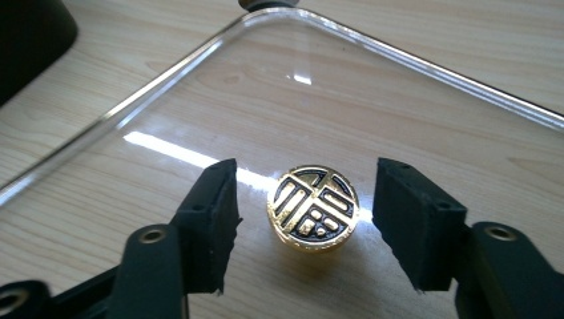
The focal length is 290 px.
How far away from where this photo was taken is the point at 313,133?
6.09 inches

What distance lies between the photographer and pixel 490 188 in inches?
5.28

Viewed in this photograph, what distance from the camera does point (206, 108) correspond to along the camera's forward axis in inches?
6.59

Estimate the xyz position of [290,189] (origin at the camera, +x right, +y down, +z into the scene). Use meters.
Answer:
(0.003, 0.011, 0.107)

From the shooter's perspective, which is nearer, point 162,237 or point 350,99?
point 162,237

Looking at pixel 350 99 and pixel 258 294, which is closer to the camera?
pixel 258 294

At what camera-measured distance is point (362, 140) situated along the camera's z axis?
5.95 inches

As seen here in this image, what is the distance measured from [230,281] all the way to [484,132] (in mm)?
146

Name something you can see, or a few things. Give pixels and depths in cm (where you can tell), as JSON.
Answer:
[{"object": "gold knob", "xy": [313, 208], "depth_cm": 10.2}, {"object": "glass lid", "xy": [333, 100]}]

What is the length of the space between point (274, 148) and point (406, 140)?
0.225 ft

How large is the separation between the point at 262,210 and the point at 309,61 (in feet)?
0.34

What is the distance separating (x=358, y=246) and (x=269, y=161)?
5.8cm

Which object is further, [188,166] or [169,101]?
[169,101]

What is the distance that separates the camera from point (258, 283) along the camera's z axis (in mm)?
116

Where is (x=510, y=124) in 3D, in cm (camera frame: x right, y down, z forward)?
(12.2, -1.9, 15.3)

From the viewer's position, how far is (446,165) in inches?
5.56

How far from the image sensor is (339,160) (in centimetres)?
14.5

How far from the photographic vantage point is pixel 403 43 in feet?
0.64
